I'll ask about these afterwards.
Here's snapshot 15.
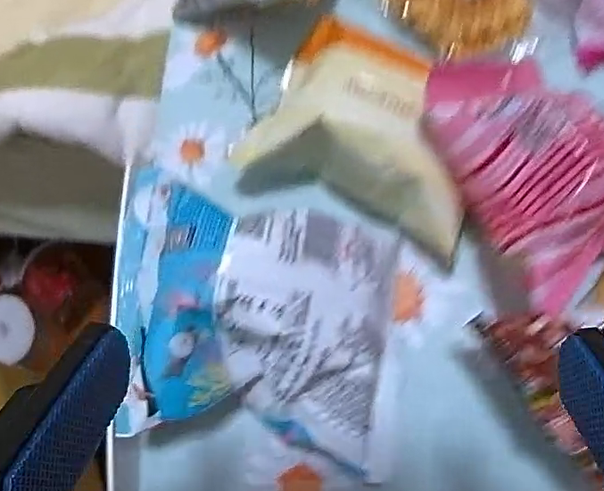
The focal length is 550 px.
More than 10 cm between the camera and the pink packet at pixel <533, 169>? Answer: yep
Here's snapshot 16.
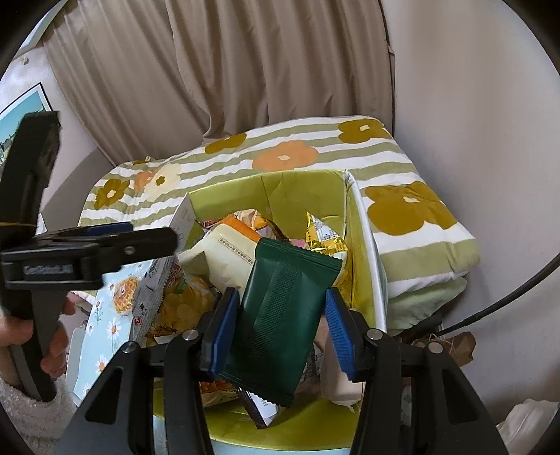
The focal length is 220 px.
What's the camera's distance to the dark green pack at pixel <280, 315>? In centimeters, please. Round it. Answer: Looks like 11 cm.
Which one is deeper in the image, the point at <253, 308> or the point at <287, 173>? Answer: Probably the point at <287, 173>.
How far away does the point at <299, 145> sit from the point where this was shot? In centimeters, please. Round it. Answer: The depth is 91 cm.
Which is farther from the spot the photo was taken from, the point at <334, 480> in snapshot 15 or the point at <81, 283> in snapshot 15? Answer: The point at <81, 283> in snapshot 15 is deeper.
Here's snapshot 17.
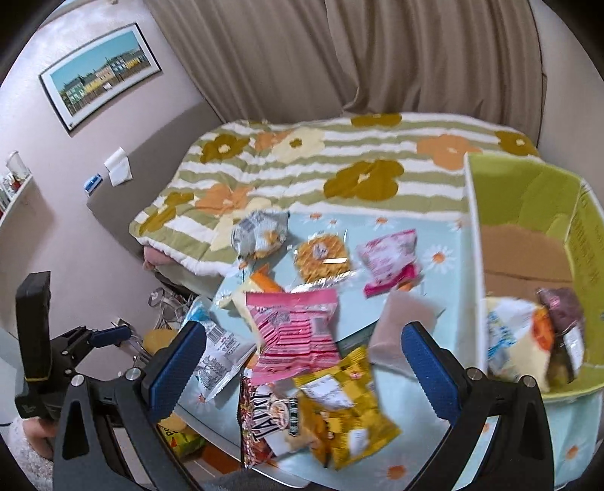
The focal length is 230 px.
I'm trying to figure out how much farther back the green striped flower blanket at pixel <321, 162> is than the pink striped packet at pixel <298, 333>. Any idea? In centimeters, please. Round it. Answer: It's 67 cm farther away.
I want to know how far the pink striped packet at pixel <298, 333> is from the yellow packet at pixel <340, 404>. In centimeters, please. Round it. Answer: They're about 9 cm apart.
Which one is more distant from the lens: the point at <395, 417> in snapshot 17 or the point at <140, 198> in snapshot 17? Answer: That's the point at <140, 198> in snapshot 17.
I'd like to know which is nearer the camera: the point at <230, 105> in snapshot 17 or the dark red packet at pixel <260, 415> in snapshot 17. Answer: The dark red packet at pixel <260, 415> in snapshot 17 is the nearer one.
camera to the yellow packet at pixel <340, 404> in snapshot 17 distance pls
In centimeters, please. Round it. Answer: 18 cm or so.
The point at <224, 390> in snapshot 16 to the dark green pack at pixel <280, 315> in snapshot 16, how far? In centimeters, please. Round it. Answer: The distance is about 15 cm.
